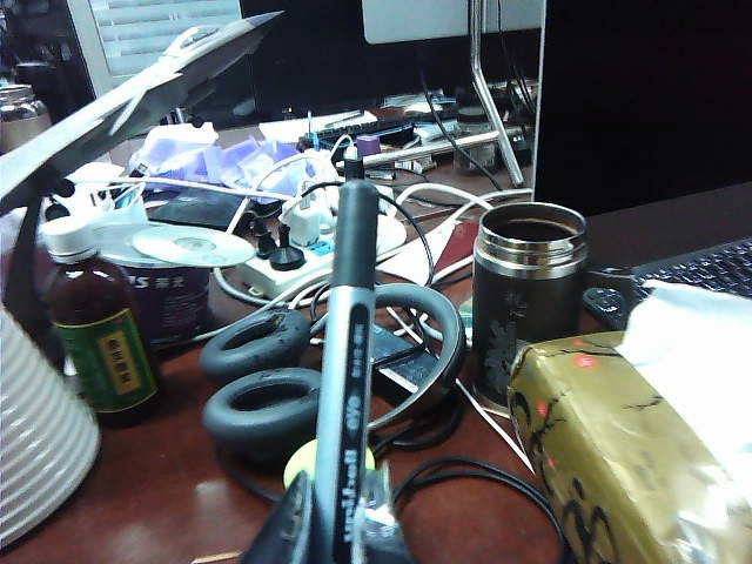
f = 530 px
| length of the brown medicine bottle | 17.7 centimetres |
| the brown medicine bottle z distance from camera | 40.0 centimetres |
